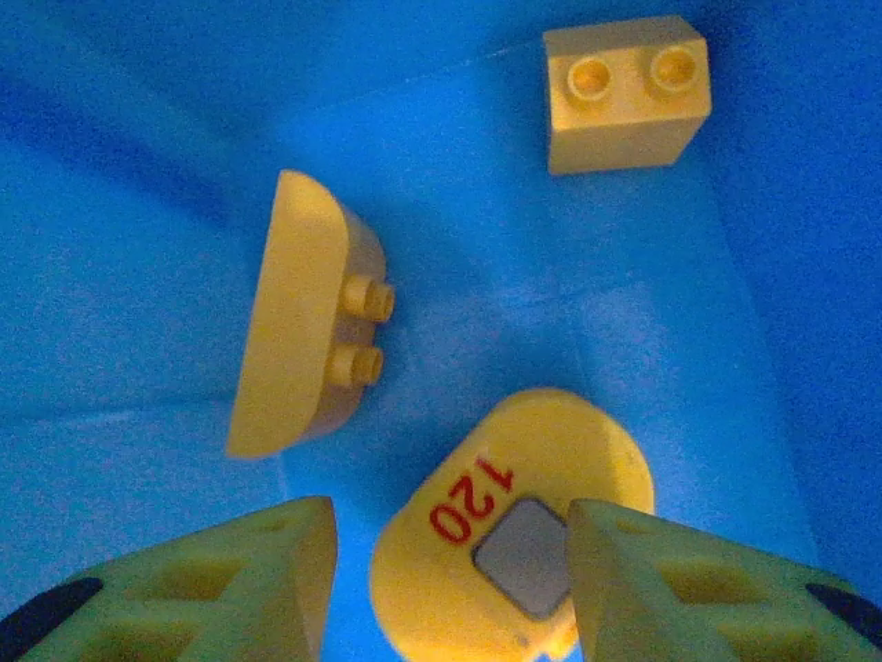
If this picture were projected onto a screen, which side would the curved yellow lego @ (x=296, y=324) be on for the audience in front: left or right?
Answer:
Left
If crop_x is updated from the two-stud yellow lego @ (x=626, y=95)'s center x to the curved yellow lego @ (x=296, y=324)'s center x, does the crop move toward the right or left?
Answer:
Left
